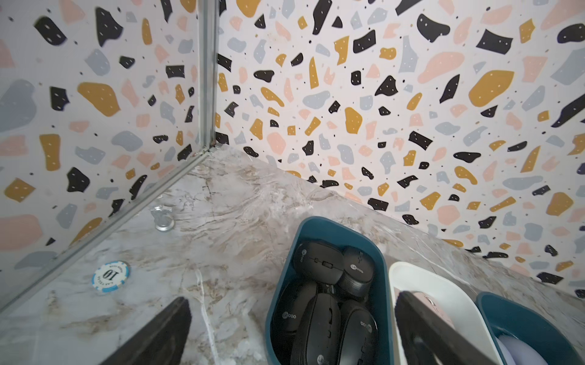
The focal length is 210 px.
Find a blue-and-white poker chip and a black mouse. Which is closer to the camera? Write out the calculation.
Blue-and-white poker chip: at (112, 274), depth ~ 28.9 cm
Black mouse: at (315, 346), depth ~ 23.7 cm
Comparison: 23.7 < 28.9
Closer to the camera: black mouse
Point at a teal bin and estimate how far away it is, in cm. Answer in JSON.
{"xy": [317, 227], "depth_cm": 39.9}
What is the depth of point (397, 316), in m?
0.093
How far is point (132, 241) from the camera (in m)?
0.334
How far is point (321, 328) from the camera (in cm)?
24.9
